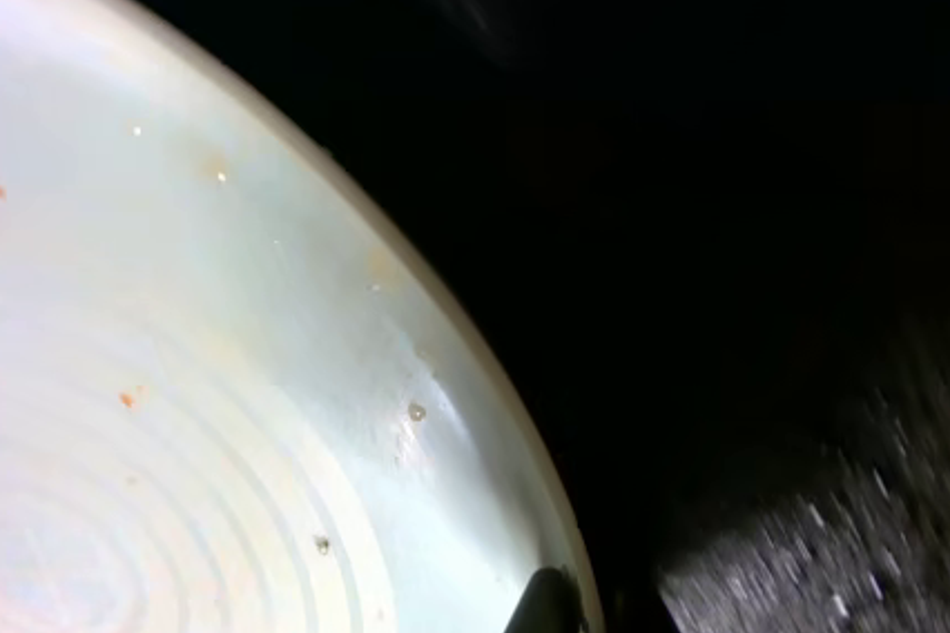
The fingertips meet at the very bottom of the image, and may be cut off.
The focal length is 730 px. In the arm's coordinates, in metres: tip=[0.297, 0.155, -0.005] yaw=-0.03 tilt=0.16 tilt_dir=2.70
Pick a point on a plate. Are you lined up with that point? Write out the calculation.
Plate: at (134, 449)
Going straight down, the gripper lands at: (579, 579)
Offset right in the picture ≈ -0.067 m
Offset up in the picture ≈ 0.014 m
Picture right, in the arm's axes = (cos(yaw), sin(yaw)) = (cos(-0.03), sin(-0.03)) = (1.000, -0.030)
Picture up, in the arm's axes = (-sin(yaw), cos(yaw)) = (0.030, 1.000)
Move = offset right × picture right + offset up × picture up = -0.067 × (1.000, -0.030) + 0.014 × (0.030, 1.000) = (-0.067, 0.016) m
New position = tip + move = (0.297, 0.155) + (-0.067, 0.016) = (0.230, 0.171) m
Distance to move = √((-0.067)² + 0.016²) = 0.069 m
Lined up (within 0.02 m)? 0.069 ≥ 0.02, so no
